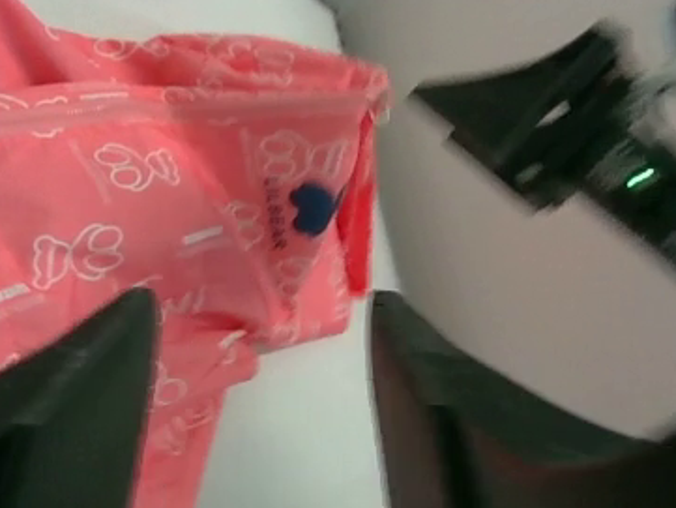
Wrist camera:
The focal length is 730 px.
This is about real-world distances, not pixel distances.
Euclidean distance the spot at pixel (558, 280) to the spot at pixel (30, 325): 26.4 inches
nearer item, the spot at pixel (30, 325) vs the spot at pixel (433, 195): the spot at pixel (30, 325)
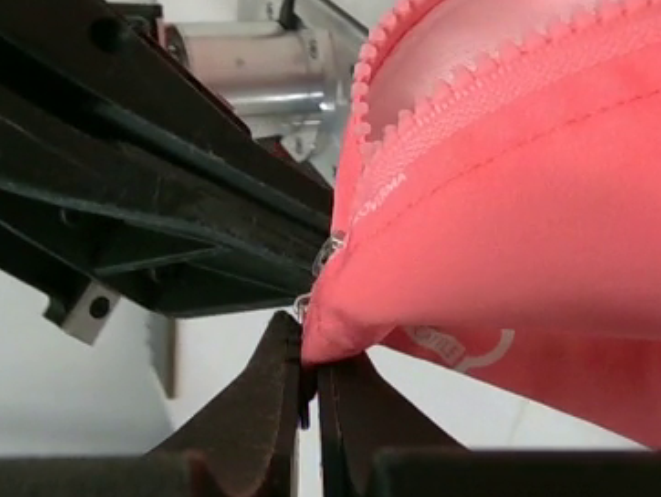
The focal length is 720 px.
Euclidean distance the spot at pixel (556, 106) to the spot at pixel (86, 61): 3.9 inches
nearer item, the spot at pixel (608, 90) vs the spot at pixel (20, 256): the spot at pixel (608, 90)
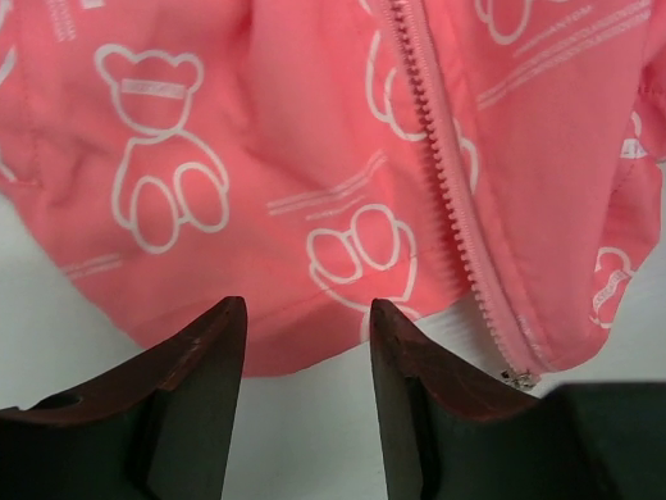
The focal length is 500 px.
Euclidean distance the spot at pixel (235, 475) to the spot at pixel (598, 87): 7.0 inches
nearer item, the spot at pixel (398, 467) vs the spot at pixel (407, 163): the spot at pixel (398, 467)
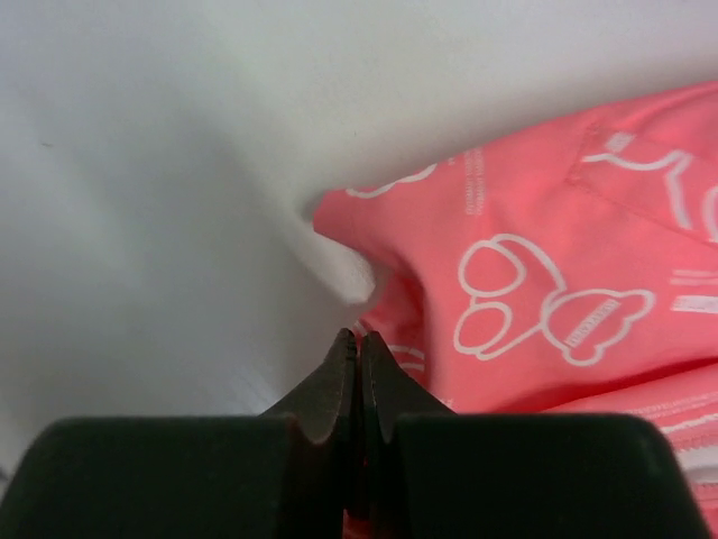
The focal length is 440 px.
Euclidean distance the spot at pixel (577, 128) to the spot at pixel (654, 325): 2.8 inches
